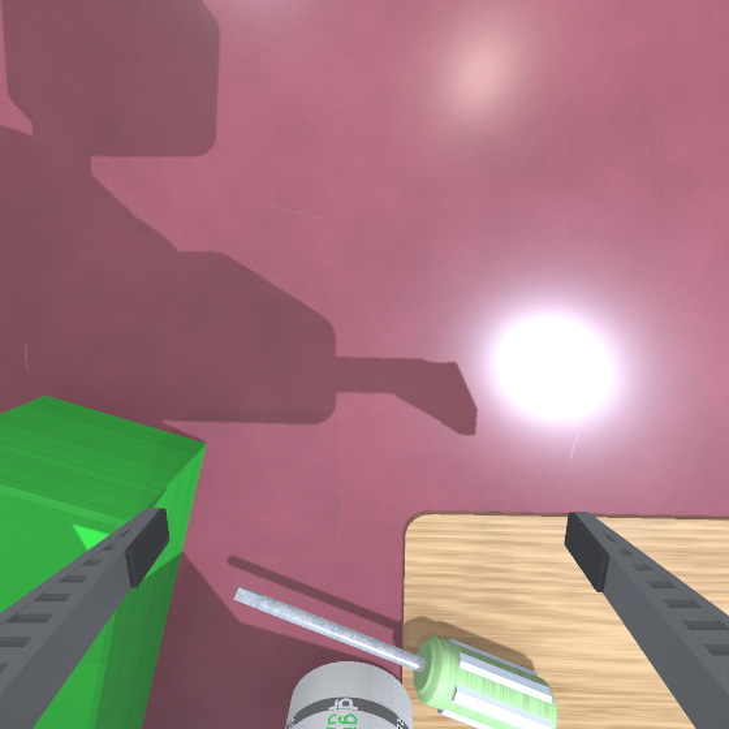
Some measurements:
<question>Depth estimate for the screwdriver at (444, 673), please. Give it in cm.</question>
<answer>15.3</answer>
<question>Depth to the block at (69, 509), please. Give it in cm.</question>
<answer>10.8</answer>
<question>How far back from the lens is the point at (232, 0) (cm)?</question>
<answer>12.0</answer>
<question>Which one's further back, the point at (77, 447) or the point at (341, 557)?</question>
<answer>point at (341, 557)</answer>
